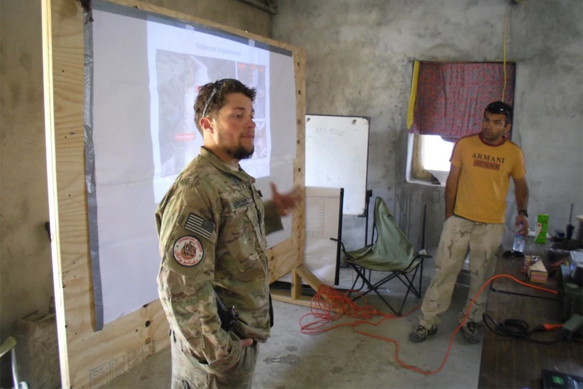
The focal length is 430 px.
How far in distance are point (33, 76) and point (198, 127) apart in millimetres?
1328

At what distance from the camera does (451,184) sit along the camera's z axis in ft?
9.71

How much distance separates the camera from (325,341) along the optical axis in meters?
3.01

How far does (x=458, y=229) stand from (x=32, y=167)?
261cm

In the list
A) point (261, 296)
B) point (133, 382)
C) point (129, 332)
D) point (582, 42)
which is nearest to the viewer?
point (261, 296)

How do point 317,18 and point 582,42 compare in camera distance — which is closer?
point 582,42

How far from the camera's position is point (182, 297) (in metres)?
1.25

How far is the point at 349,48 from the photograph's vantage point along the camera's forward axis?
13.7 feet

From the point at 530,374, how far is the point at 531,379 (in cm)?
3

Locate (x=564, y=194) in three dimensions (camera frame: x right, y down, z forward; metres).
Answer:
(2.25, 0.00, 3.56)

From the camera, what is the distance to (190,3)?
3484mm

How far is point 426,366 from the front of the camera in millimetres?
2699

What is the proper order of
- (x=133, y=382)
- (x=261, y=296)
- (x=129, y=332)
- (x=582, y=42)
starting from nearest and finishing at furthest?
(x=261, y=296) < (x=129, y=332) < (x=133, y=382) < (x=582, y=42)

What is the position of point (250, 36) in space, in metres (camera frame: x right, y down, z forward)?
(-0.24, -0.93, 2.54)

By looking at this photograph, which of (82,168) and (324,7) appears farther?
(324,7)

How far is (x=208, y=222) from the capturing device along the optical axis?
129 cm

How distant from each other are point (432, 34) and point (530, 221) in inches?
71.8

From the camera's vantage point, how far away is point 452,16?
375cm

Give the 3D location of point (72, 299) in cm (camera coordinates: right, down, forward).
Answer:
(-83, 40, 163)

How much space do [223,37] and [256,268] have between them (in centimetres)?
139

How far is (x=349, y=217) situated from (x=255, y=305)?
304 cm

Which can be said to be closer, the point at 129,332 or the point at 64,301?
the point at 64,301

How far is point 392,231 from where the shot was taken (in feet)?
12.0
